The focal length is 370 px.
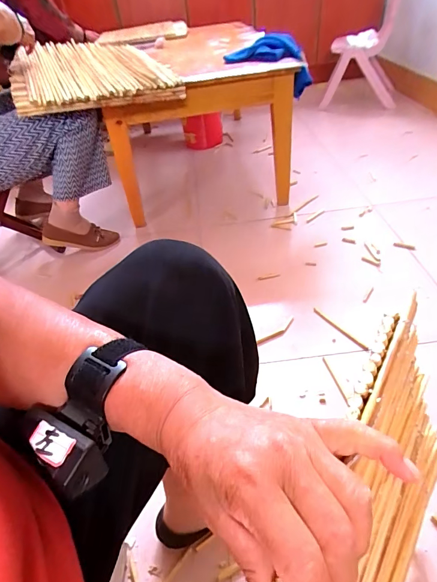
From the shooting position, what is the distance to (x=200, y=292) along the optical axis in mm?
357

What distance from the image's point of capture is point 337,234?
1.11m

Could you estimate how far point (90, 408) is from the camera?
25.9 cm

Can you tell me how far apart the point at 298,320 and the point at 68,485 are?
714mm

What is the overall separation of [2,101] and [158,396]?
1.27 metres

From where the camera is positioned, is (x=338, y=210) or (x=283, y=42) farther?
(x=338, y=210)

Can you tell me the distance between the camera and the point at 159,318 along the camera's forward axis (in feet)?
1.20

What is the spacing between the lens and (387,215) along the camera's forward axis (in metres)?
1.14

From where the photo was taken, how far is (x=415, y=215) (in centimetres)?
112.8

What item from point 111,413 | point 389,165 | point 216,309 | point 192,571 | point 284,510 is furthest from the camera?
point 389,165

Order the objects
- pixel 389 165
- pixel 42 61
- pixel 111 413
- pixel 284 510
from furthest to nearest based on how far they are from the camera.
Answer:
1. pixel 389 165
2. pixel 42 61
3. pixel 111 413
4. pixel 284 510

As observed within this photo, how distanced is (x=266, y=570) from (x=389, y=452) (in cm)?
8.9

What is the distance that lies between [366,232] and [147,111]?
28.36 inches

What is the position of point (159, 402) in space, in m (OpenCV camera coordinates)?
(-0.038, 0.073, 0.240)

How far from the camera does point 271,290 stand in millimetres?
972

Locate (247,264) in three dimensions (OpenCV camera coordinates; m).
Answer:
(0.081, -0.073, 1.022)

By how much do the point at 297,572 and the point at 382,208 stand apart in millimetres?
1204

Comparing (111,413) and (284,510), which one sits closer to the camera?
(284,510)

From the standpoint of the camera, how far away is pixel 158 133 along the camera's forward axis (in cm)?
191.3

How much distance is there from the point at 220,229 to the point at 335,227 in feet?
1.19

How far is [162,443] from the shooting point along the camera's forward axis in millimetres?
231

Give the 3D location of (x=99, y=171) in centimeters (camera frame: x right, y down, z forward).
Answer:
(-35.6, -36.0, 109.7)

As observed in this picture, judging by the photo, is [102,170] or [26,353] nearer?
[26,353]
